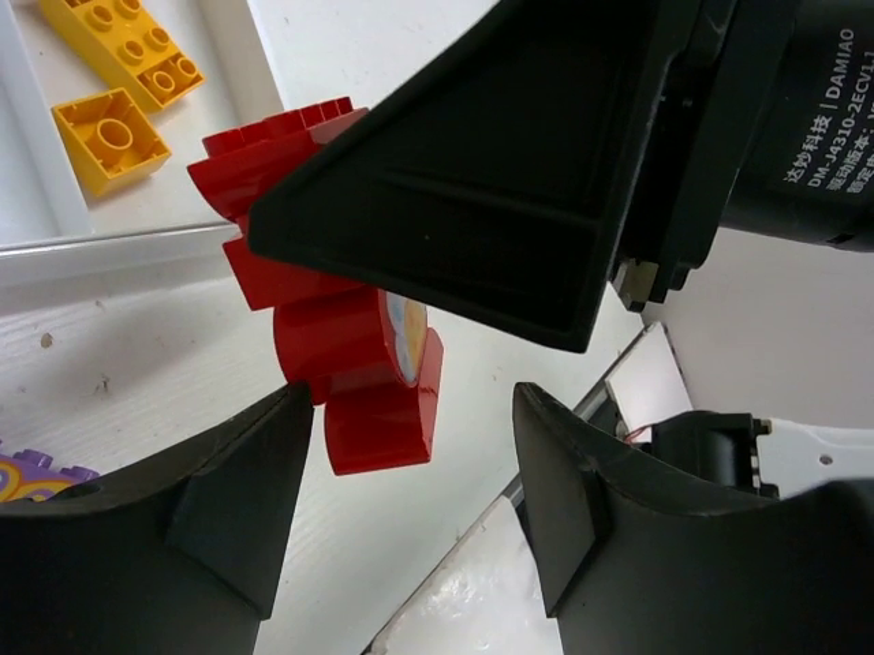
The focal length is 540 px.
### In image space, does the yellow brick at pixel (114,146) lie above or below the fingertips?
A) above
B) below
A)

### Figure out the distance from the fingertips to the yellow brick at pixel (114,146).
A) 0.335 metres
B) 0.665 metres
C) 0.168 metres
C)

